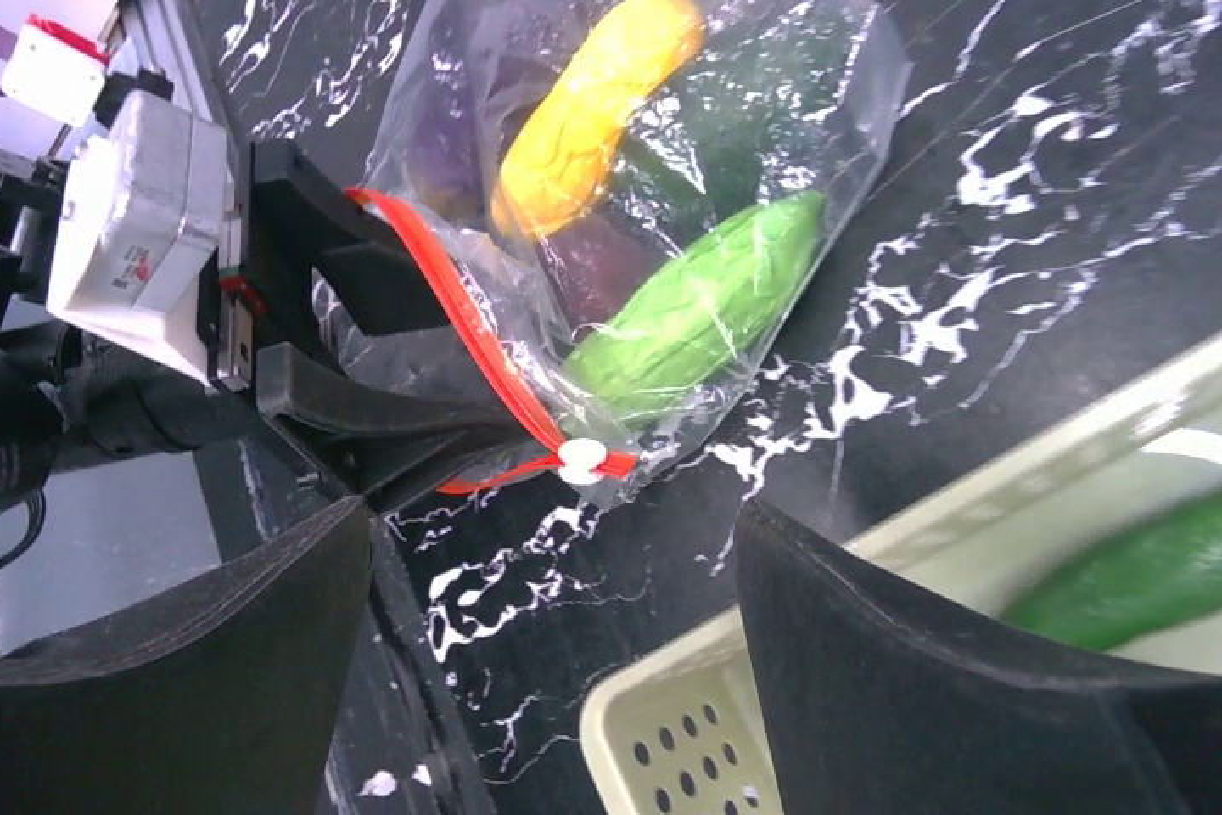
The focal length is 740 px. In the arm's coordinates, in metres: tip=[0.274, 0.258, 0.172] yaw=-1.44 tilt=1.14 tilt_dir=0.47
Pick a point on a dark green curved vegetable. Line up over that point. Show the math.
Dark green curved vegetable: pixel (1190, 564)
Spot straight below the gripper: (793, 516)
Offset right in the image: about 0.112 m
Offset up in the image: about -0.015 m
Image right, in the arm's axes = (cos(yaw), sin(yaw)) = (cos(-1.44), sin(-1.44)) = (0.130, -0.991)
Image up, in the arm's axes = (-sin(yaw), cos(yaw)) = (0.991, 0.130)
Move = offset right * image right + offset up * image up = 0.112 * (0.130, -0.991) + (-0.015) * (0.991, 0.130) = (0.000, -0.113) m
New position = tip + move = (0.274, 0.258) + (0.000, -0.113) = (0.274, 0.145) m
Distance to move = sqrt(0.000^2 + (-0.113)^2) = 0.113 m
Already lined up (within 0.02 m)? 0.113 >= 0.02, so no
